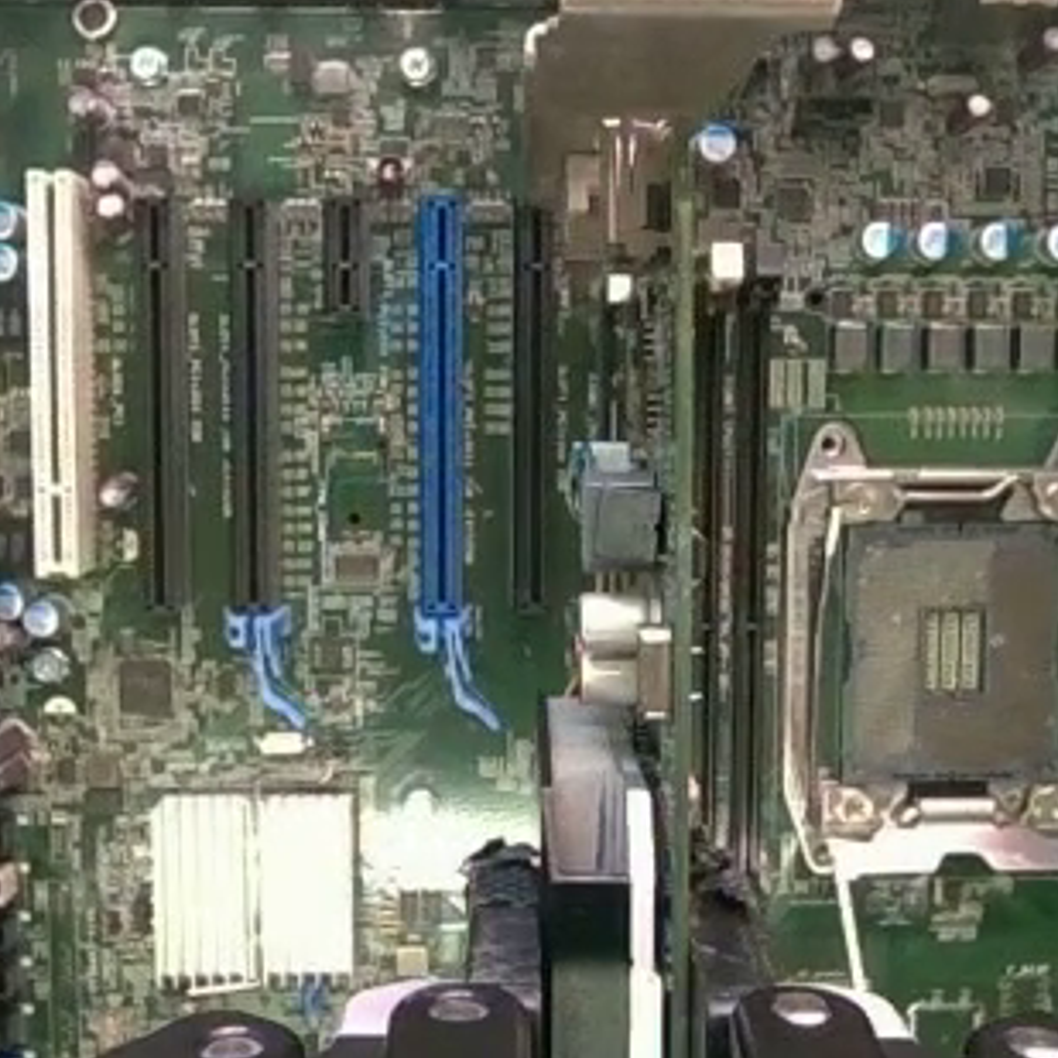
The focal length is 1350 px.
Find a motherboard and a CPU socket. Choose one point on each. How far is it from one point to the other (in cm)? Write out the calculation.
Motherboard: at (306, 419), depth ≈ 29.9 cm
CPU socket: at (953, 724), depth ≈ 30.6 cm
Offset in the image plane ≈ 16.1 cm
Depth offset = 30.6 - 29.9 = 0.7 cm
Straight-line distance = √(offset in the image plane² + depth offset²) = √(16.1² + 0.7²) = 16.1 cm
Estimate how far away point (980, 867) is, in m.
0.309
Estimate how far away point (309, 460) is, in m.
0.299
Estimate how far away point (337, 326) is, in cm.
29.7
